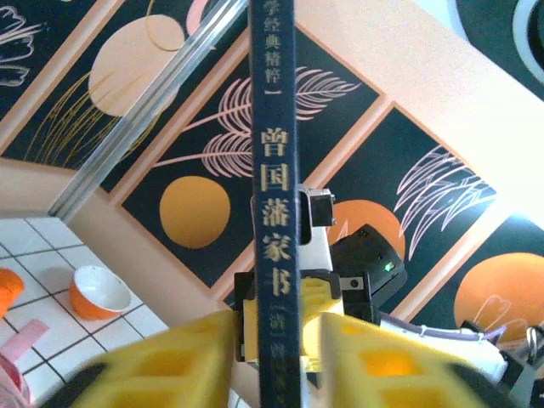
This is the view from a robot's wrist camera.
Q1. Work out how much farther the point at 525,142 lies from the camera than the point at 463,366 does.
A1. My estimate is 66.9 centimetres.

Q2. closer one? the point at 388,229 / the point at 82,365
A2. Looks like the point at 82,365.

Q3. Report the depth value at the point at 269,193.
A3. Somewhere near 7.0 centimetres.

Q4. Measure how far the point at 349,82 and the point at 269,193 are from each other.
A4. Somewhere around 78.0 centimetres.

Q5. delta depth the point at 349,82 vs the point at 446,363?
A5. It's 70.9 centimetres farther away.

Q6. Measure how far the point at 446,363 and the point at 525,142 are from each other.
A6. About 86.9 centimetres apart.

